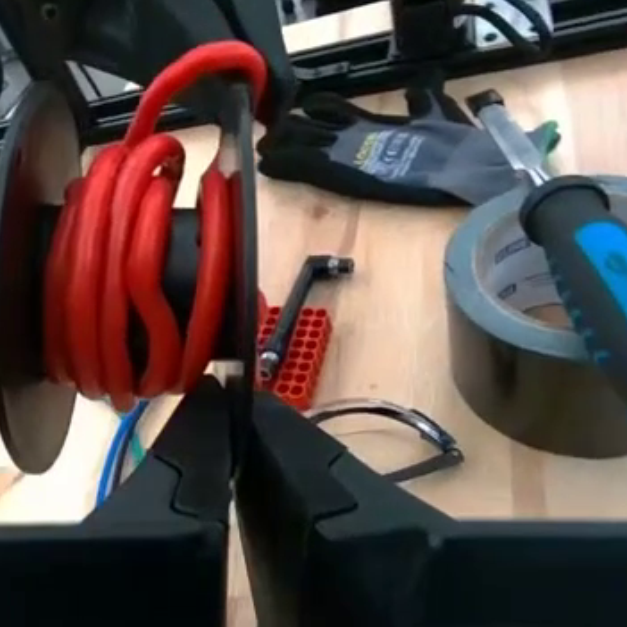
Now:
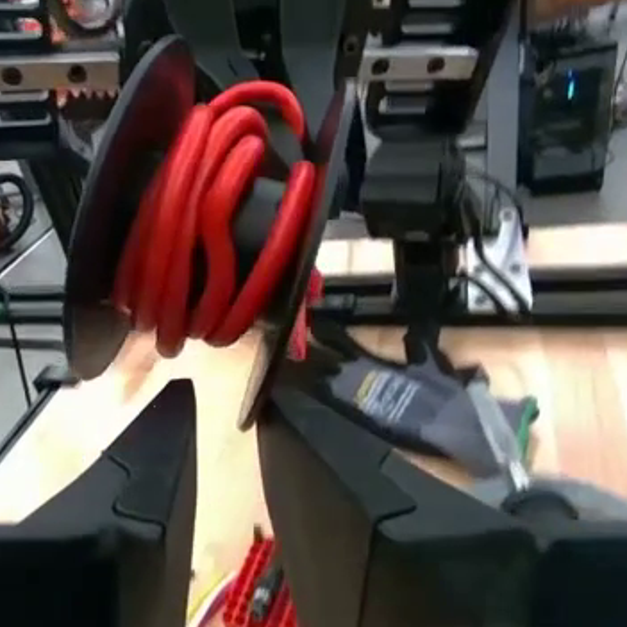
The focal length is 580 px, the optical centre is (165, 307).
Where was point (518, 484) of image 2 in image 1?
[540, 182]
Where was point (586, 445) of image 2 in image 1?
[612, 165]
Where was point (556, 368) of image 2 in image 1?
[579, 95]
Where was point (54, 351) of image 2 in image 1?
hidden
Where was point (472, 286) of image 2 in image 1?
[481, 22]
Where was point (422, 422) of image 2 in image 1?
[429, 172]
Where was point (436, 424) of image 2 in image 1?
[445, 170]
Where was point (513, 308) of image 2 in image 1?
[531, 36]
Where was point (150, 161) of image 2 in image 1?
moved
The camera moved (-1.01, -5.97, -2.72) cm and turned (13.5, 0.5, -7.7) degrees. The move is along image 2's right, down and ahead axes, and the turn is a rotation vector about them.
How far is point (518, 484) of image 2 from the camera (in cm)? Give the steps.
Match in image 1: (540, 182)
Lens distortion: small
Without the rotation = (540, 182) rotated by (-13.5, -0.5, 7.7) degrees = (532, 370)
Disparity in y = 370 − 484 = -114 px
Pixels from centre = 370 − 307 = 63 px
Depth = (focal length × move down − pixels from centre × move ahead) / disparity = (580 × (-5.97) − 63 × (-2.72)) / (-114) = (-3462.6 − (-171.36)) / (-114) = -3291.24 / (-114) = 28.9 cm
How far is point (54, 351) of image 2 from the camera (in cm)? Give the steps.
Match in image 1: hidden, so can't triangulate
Depth ≈ 226.5 cm
